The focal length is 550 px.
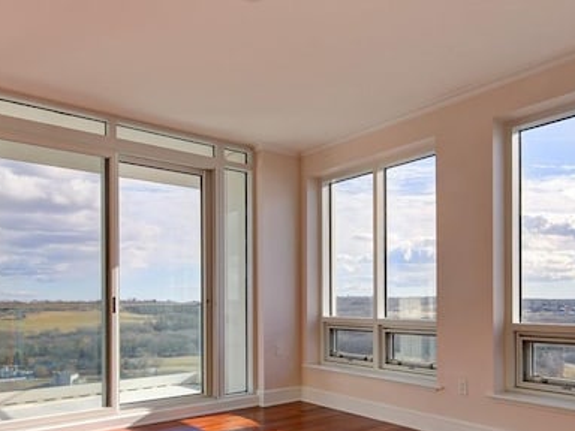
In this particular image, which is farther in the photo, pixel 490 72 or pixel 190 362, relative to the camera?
pixel 190 362

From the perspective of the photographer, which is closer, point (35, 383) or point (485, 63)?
point (485, 63)

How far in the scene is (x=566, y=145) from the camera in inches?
146

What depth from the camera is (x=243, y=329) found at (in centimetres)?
569

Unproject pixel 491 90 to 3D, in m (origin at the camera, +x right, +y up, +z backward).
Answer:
(1.52, 0.93, -4.03)

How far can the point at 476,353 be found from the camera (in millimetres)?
3964

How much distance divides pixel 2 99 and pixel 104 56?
48.6 inches

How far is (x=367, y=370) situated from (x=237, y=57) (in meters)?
3.10

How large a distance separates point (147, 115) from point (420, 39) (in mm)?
2613

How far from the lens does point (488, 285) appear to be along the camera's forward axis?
3.91 m

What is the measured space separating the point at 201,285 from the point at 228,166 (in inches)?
47.8

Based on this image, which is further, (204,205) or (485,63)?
(204,205)

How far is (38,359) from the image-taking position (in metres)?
4.52

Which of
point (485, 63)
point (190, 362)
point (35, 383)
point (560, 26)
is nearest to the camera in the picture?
point (560, 26)

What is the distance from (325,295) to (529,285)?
8.13ft

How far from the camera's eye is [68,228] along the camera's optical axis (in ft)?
15.7

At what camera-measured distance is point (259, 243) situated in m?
5.73

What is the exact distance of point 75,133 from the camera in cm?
482

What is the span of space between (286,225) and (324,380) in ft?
5.50

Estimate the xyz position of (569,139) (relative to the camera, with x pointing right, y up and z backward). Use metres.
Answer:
(1.97, 0.53, -3.69)

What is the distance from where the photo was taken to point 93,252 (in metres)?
4.88

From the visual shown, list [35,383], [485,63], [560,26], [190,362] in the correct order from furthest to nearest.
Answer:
[190,362]
[35,383]
[485,63]
[560,26]

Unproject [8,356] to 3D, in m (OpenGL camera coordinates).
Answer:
(-2.10, -1.08, -4.39)
